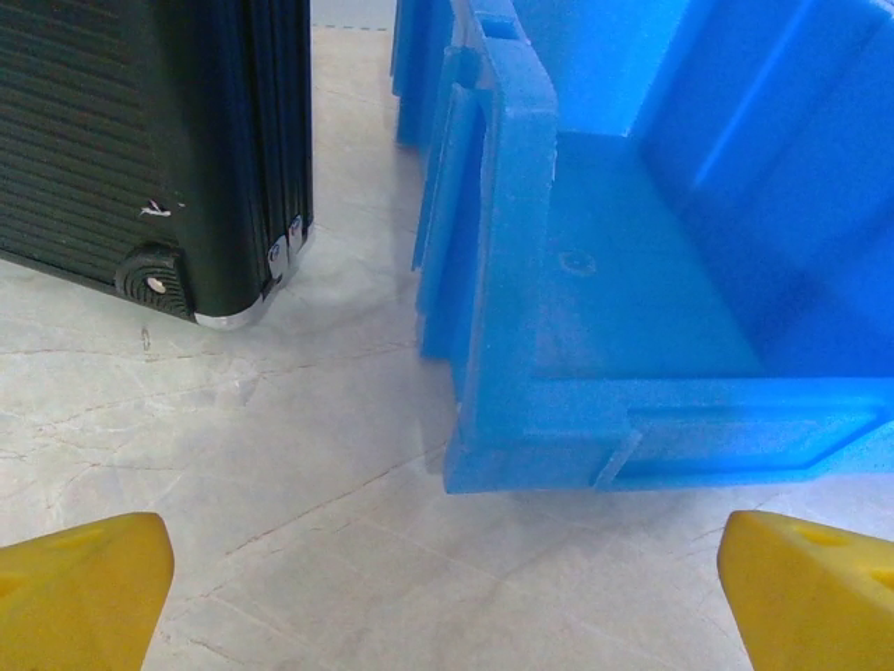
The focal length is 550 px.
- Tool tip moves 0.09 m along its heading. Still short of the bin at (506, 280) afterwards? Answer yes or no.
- no
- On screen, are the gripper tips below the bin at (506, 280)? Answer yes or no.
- Yes.
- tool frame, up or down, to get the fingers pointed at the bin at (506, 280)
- In gripper coordinates, the vertical direction toward the bin at (506, 280) is up.
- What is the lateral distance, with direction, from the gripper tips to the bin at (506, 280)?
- The left/right displacement of the bin at (506, 280) relative to the tool tip is 1.4 cm to the right.
